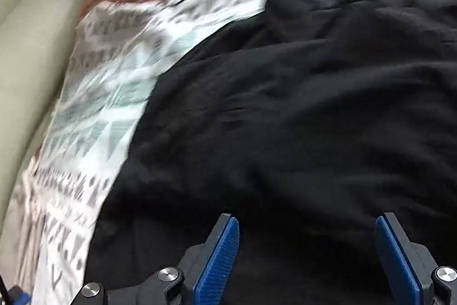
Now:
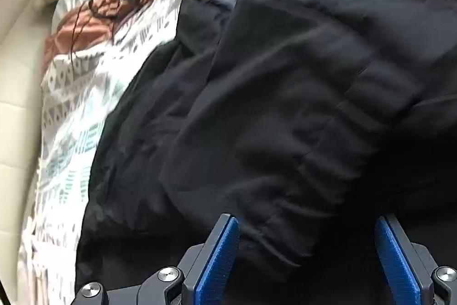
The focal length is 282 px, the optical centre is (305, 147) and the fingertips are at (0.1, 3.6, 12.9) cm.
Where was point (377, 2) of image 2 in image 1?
out of view
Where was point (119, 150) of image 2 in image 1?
[191, 113]
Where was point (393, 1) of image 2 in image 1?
out of view
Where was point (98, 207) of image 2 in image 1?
[143, 168]
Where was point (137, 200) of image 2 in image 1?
[208, 170]
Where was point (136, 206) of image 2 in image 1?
[207, 174]
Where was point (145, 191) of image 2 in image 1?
[224, 163]
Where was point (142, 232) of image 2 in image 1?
[209, 202]
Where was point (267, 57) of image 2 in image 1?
[395, 70]
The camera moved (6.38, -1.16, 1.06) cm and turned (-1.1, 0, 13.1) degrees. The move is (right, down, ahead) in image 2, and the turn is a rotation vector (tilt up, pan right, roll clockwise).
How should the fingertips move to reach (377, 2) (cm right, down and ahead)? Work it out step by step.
In image 1: out of view, so can't triangulate
Depth: about 13.8 cm
Right of the camera: about 4.0 cm
Down from the camera: about -8.0 cm
From the fingertips = (right, down, depth) - fingertips = (4.0, -8.0, 13.8) - (0.1, 3.6, 12.9) = (3.9, -11.6, 0.9) cm
Is that point where the fingertips would close? no
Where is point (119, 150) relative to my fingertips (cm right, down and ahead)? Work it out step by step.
In image 1: (191, 113)
Lens distortion: too large to triangulate
Depth: about 21.4 cm
Right of the camera: about -16.8 cm
Down from the camera: about 0.3 cm
From the fingertips = (right, down, depth) - fingertips = (-16.8, 0.3, 21.4) - (0.1, 3.6, 12.9) = (-16.9, -3.3, 8.5) cm
Is that point where the fingertips would close? no
